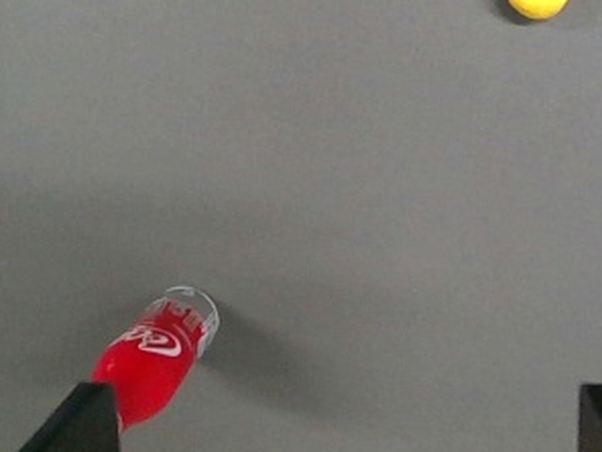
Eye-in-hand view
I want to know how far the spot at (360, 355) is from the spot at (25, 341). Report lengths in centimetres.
24.9 centimeters

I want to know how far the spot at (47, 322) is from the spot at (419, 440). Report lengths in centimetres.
29.3 centimeters

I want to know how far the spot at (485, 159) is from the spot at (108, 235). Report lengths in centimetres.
27.9 centimeters

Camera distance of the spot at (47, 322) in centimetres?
63.8 centimeters

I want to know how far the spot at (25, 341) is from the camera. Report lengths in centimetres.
64.4 centimeters

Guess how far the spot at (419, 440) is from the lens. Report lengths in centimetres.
63.8 centimeters

